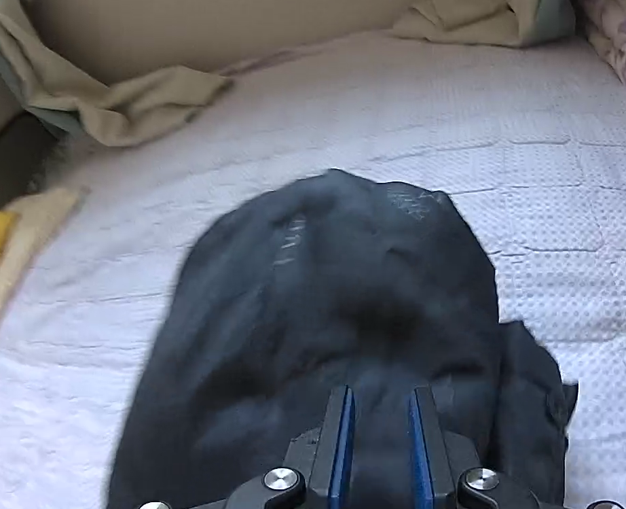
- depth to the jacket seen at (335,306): 16.5 cm
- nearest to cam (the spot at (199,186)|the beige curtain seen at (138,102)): The spot at (199,186)
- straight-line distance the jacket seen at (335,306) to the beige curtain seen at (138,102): 89.3 cm
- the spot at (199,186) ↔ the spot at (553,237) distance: 46.4 cm
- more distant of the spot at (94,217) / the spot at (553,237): The spot at (94,217)
